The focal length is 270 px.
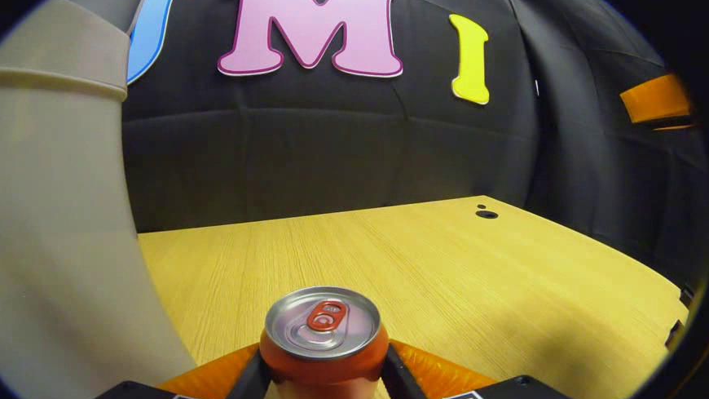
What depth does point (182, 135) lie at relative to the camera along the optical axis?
39.0cm

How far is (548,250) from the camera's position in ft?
1.280

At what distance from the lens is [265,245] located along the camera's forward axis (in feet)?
1.380

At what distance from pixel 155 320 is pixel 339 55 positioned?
0.519 metres

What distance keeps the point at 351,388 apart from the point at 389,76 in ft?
1.795

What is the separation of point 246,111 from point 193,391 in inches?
18.40

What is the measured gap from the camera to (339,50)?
42.3cm

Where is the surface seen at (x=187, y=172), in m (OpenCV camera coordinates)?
(-0.318, -0.066, 0.424)

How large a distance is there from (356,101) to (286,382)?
503 mm

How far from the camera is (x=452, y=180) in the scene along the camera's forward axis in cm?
64.5

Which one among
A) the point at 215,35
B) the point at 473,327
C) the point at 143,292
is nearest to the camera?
the point at 143,292

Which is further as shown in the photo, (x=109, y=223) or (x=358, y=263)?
(x=358, y=263)

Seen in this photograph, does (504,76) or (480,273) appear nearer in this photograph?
(480,273)

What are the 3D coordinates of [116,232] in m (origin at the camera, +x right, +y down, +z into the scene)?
(-0.126, 0.017, 0.095)

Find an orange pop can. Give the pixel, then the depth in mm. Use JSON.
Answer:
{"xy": [325, 371], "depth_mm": 85}

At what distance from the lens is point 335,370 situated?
8.6 cm

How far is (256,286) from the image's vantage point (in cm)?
30.5

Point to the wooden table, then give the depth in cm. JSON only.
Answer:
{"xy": [455, 277], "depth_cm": 33.1}

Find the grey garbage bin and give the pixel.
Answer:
[40, 246]

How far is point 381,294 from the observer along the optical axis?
30.1 cm
